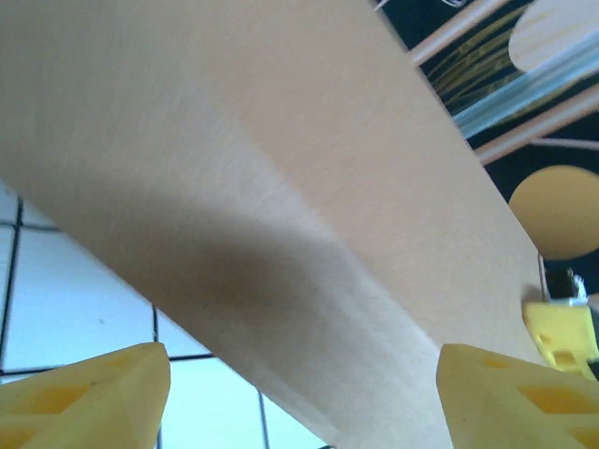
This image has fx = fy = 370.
**What's the z-distance of the point at x=242, y=399 from the camera?**
330 mm.

**What's the z-distance of the point at x=256, y=401 from the camera?**
339 mm.

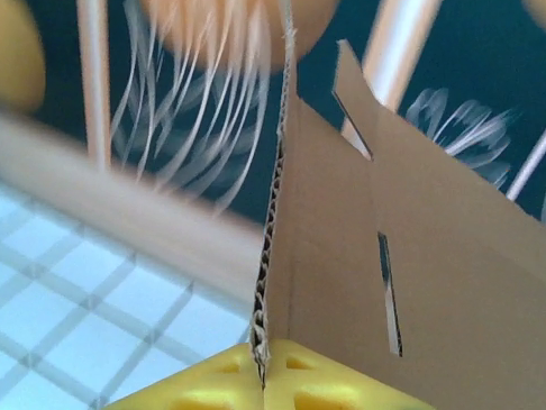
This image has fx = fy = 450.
**What's the z-distance of the point at x=61, y=292 from the camera?**
585 mm.

**What's the z-distance of the point at x=218, y=193 from the camera?**
577 mm.

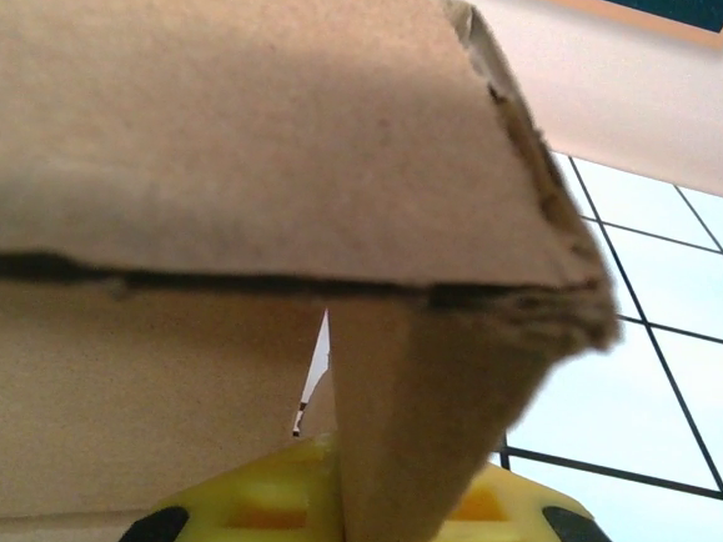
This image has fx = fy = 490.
**What's the z-distance of the point at x=570, y=395 from the camera?**
231 mm.

**What's the z-distance of the point at x=613, y=453 from the camera?**
212 mm.

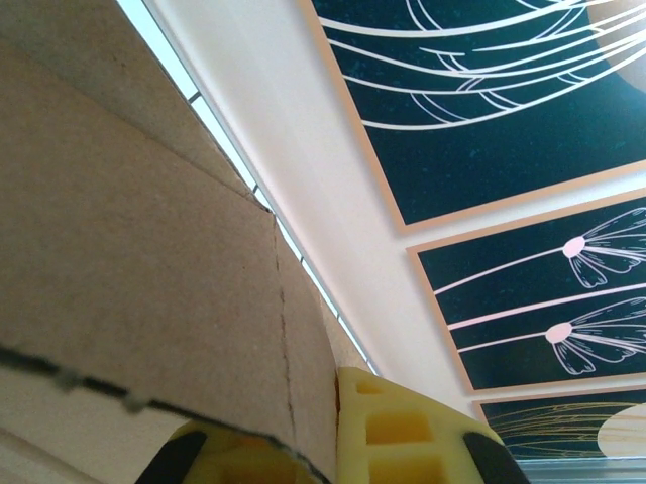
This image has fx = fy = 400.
**What's the z-distance of the point at x=606, y=84 from the camera?**
334 mm.

**What's the z-distance of the point at x=508, y=430 from the camera?**
700 mm.

